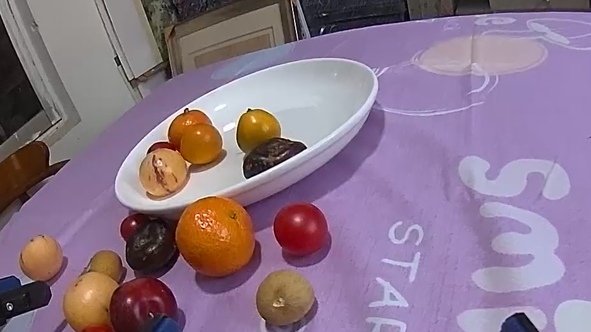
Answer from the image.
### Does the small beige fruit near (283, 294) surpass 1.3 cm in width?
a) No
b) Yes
b

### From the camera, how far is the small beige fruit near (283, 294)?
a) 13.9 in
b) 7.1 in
b

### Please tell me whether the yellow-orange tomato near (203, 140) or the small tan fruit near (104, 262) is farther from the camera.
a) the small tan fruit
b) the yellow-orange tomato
b

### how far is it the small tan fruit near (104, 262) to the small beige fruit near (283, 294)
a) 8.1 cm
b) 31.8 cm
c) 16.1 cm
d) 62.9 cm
c

